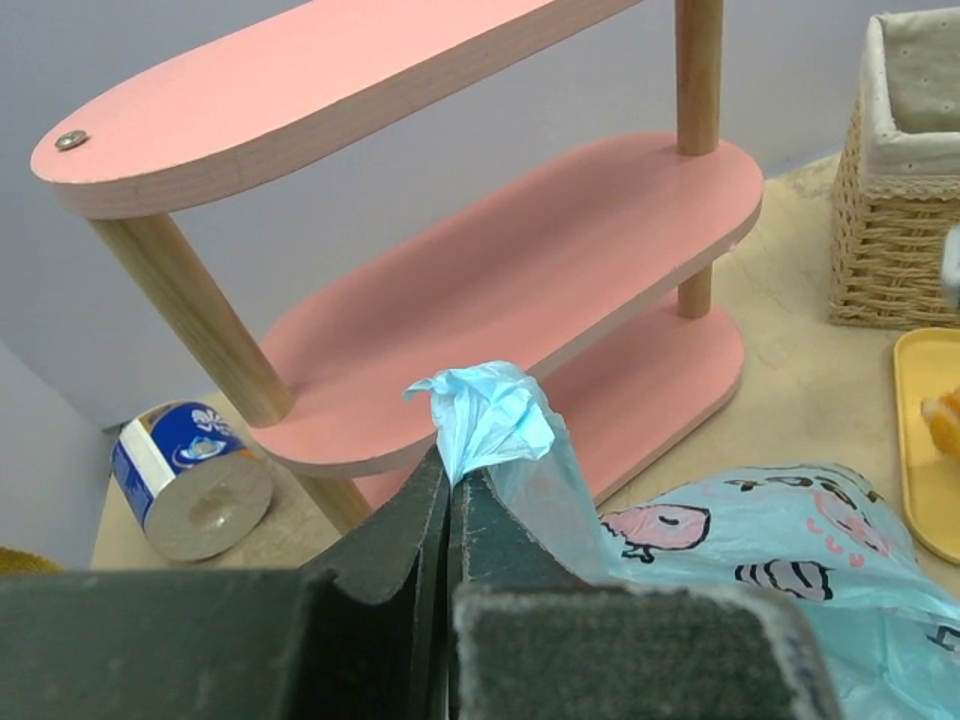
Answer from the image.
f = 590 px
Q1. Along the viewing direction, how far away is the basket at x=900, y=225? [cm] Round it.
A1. 46

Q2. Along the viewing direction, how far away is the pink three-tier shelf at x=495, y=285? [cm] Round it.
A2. 38

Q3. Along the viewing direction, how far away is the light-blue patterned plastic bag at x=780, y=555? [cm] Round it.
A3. 24

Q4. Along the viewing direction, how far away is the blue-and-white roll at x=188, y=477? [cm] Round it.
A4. 46

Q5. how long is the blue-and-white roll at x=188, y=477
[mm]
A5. 139

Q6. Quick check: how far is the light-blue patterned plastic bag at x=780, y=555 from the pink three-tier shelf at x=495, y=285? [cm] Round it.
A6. 22

